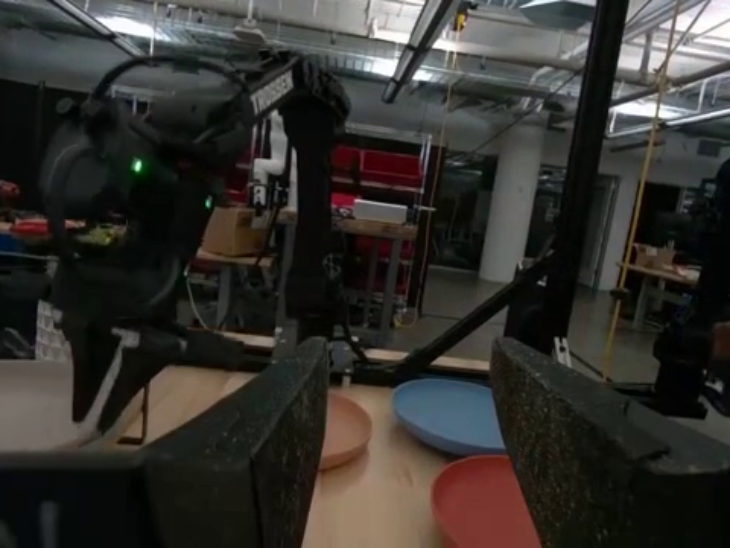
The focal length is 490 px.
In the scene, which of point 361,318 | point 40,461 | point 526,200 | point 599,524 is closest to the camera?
point 40,461

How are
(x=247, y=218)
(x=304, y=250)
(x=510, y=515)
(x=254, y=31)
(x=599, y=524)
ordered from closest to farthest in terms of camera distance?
(x=599, y=524), (x=510, y=515), (x=304, y=250), (x=247, y=218), (x=254, y=31)

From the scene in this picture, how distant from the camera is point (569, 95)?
486.2 cm

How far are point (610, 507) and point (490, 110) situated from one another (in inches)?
214.34

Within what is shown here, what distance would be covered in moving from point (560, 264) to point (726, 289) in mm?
229

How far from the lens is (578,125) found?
0.731 meters

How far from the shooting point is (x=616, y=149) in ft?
15.724

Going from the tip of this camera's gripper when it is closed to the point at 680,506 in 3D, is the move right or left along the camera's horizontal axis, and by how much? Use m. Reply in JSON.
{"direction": "right", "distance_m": 0.021}

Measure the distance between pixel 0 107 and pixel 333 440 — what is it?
165.58 inches

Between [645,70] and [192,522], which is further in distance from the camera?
[645,70]

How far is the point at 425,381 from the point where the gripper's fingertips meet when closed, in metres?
0.627

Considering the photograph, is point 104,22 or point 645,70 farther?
point 104,22

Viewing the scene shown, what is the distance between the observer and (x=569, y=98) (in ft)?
16.004

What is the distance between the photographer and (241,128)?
0.428 metres

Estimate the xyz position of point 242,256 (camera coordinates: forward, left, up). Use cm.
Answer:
(261.3, 64.5, 9.2)

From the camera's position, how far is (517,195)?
16.833ft

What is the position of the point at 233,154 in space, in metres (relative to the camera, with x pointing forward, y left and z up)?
(0.415, 0.110, 0.100)

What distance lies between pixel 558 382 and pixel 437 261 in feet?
17.009

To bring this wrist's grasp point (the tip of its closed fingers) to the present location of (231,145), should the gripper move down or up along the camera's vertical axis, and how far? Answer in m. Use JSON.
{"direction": "up", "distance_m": 0.127}

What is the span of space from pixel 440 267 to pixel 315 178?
183.61 inches

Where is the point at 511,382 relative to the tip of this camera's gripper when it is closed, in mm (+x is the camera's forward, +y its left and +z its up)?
(-16, -16, -1)

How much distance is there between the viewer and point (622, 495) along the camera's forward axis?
0.197 feet

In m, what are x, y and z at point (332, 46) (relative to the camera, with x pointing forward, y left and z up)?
(4.652, 0.307, 2.143)

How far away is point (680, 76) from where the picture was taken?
403.6 cm

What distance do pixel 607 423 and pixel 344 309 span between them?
0.696 meters

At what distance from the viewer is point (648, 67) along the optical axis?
381.6 cm

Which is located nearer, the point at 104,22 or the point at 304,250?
the point at 304,250
